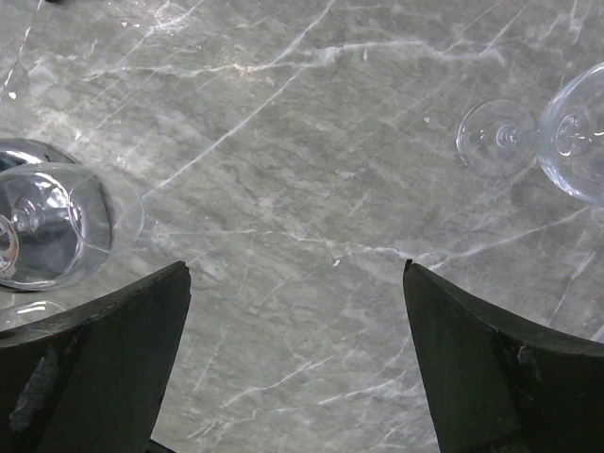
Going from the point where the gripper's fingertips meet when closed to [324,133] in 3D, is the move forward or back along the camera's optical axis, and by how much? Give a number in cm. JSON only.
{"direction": "forward", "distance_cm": 18.1}

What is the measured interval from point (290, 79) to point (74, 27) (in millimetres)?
191

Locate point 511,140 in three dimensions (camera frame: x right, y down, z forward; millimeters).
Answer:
(180, -75, 329)

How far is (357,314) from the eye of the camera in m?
0.37

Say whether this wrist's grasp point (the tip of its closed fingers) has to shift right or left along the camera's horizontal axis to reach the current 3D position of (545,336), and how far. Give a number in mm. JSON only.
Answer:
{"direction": "right", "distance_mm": 55}

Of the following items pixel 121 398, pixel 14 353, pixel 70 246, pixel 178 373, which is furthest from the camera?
pixel 178 373

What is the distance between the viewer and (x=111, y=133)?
334 mm

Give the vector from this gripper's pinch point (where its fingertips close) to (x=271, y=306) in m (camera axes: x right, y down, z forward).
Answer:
(-0.032, 0.062, 0.218)

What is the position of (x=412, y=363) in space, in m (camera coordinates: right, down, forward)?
(0.106, 0.142, 0.378)

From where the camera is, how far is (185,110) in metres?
0.33

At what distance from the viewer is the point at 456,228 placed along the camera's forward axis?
347mm

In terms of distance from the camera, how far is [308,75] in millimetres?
320

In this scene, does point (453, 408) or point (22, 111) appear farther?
point (22, 111)

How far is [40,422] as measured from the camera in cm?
6.9

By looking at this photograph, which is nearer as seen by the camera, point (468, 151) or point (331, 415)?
point (468, 151)

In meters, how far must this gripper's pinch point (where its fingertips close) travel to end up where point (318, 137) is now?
0.21

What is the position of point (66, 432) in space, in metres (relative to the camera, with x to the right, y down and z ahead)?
(-0.050, 0.043, 0.076)

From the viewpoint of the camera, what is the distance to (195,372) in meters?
0.38

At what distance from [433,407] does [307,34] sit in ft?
0.98

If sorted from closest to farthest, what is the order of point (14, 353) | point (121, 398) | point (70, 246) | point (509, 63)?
point (14, 353) < point (121, 398) < point (509, 63) < point (70, 246)

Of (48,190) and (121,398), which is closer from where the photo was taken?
(121,398)

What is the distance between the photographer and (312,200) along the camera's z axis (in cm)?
34.4

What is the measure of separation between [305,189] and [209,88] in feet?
0.40

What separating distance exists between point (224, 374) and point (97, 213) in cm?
20.3

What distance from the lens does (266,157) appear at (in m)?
0.34

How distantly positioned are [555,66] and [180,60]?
0.32 m

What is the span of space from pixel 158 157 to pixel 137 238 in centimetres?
8.1
